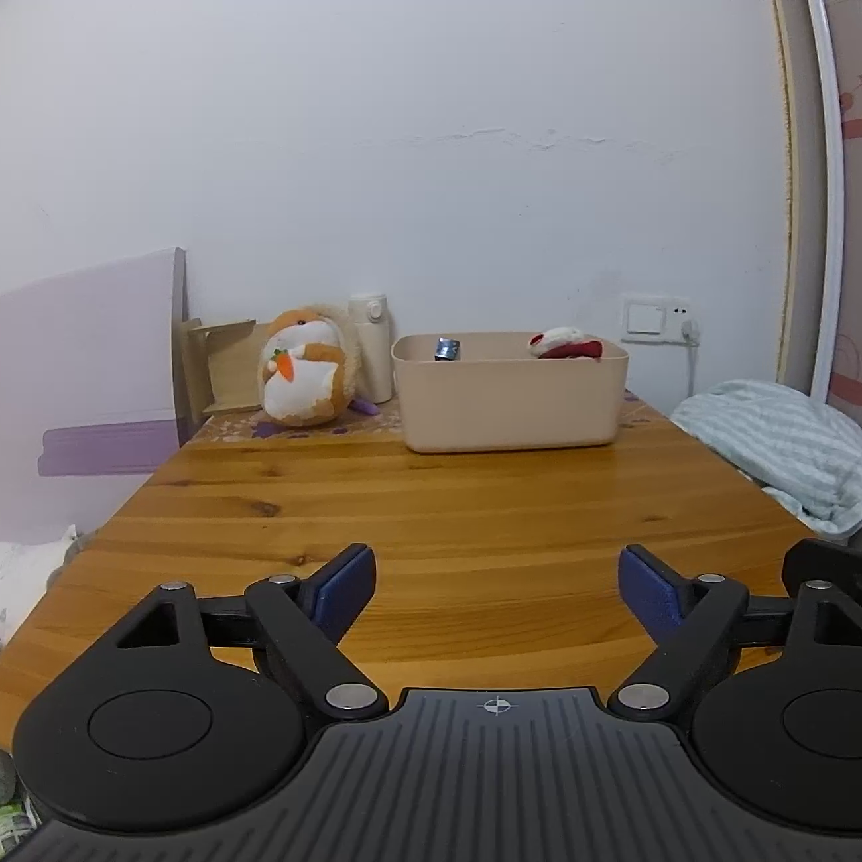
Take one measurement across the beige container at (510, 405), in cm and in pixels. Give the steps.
Real span ≈ 27.5 cm
Edge pixels: (398, 395), (625, 385)
Apparent span = √((625 - 398)² + (395 - 385)²) = 227 px
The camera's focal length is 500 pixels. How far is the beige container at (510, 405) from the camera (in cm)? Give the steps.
Depth = focal length · real span / apparent span = 500 · 27.5 / 227 = 60.6 cm
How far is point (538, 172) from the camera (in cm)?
76.1
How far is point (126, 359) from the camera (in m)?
0.670
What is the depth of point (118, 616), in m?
0.284
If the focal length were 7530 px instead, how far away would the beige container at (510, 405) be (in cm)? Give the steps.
Depth = focal length · real span / apparent span = 7530 · 27.5 / 227 = 912.2 cm
